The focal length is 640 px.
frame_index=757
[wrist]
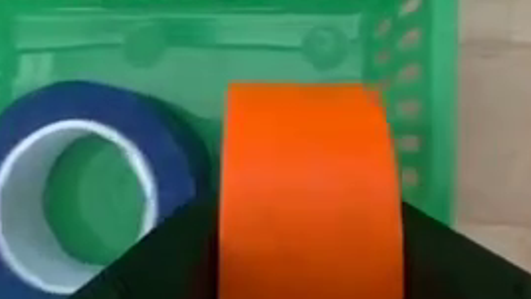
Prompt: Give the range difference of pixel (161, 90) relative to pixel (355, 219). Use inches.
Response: 3.6

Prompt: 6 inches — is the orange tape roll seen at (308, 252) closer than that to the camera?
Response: Yep

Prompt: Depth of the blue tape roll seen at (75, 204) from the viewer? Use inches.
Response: 7.1

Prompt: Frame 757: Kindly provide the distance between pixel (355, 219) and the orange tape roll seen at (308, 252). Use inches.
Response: 0.3

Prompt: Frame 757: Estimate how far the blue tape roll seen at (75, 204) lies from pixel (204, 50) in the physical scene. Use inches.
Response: 2.2

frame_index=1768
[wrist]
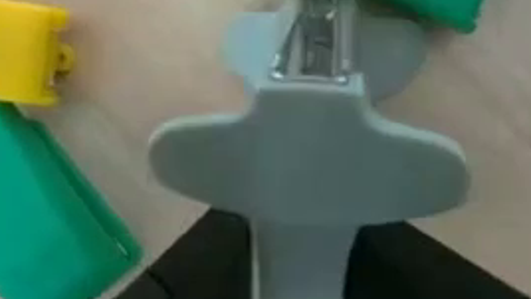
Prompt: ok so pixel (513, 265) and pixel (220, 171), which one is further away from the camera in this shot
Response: pixel (513, 265)

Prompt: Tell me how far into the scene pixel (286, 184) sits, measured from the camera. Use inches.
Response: 3.4

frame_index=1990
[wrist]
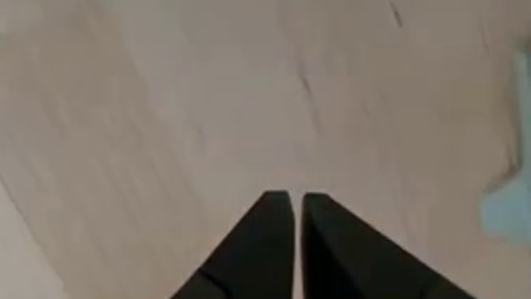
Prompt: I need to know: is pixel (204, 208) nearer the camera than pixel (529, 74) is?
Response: Nope

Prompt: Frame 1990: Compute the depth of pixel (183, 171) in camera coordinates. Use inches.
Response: 6.4

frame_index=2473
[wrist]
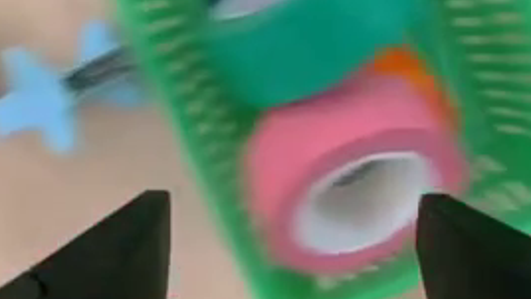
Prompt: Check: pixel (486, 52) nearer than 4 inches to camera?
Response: Nope

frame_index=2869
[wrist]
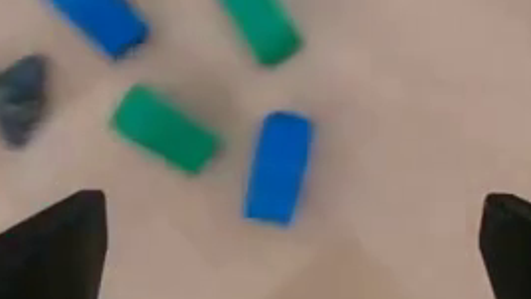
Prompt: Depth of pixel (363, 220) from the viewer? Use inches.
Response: 9.5

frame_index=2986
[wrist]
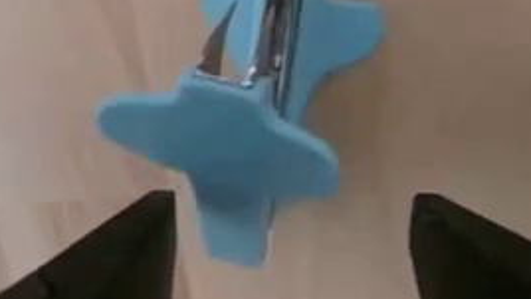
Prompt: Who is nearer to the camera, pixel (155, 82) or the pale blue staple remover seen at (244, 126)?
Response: pale blue staple remover seen at (244, 126)

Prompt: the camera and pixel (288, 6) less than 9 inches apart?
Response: Yep

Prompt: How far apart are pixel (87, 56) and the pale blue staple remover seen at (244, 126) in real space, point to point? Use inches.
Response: 2.5

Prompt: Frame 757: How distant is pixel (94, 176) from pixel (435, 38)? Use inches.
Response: 4.1

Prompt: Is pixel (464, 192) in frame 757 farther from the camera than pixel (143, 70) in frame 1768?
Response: Yep

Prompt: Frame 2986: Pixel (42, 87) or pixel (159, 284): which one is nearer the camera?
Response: pixel (159, 284)

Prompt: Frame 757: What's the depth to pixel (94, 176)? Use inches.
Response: 7.1

